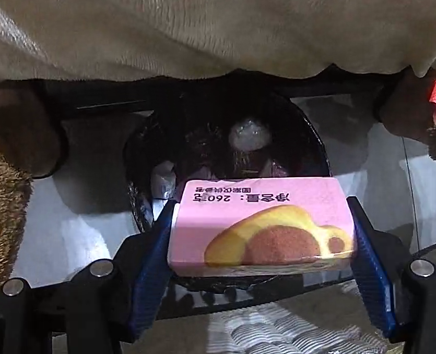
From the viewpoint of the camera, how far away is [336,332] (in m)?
0.297

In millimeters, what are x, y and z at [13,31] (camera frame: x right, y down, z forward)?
(-83, -52, 99)

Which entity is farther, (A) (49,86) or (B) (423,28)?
(A) (49,86)

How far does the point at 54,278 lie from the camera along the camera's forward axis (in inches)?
18.18

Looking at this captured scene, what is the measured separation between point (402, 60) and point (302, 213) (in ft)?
0.514

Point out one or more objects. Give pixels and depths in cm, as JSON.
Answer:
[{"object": "black trash bin", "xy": [303, 143], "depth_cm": 39.5}, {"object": "glossy floor", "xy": [79, 227], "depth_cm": 47.2}, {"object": "pink snack box", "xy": [261, 227], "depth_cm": 10.0}]

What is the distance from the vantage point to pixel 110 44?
0.129 metres

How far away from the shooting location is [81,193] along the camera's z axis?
47.2cm

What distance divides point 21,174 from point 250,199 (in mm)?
229

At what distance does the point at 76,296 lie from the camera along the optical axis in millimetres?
67

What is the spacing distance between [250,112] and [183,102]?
0.347 feet

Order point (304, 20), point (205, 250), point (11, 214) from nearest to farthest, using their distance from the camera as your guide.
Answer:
point (205, 250)
point (304, 20)
point (11, 214)

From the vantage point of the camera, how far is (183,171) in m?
0.467

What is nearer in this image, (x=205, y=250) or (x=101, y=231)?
(x=205, y=250)

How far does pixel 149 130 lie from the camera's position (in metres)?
0.344

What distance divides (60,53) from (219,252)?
10.8 cm

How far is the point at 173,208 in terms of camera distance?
0.357 ft

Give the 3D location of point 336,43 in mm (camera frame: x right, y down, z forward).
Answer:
(64, -72, 155)
